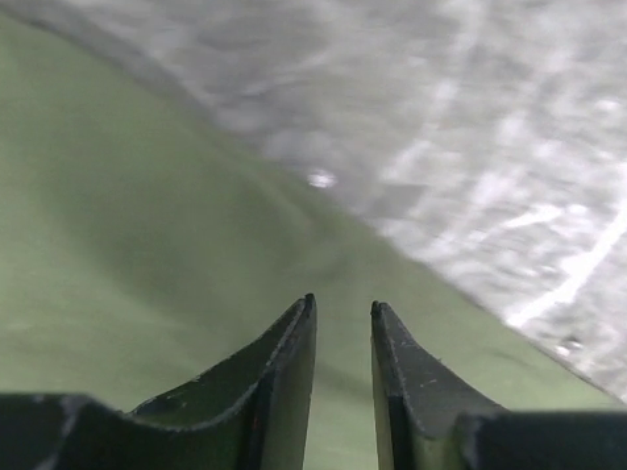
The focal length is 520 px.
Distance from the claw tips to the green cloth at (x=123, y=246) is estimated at 66 millimetres.
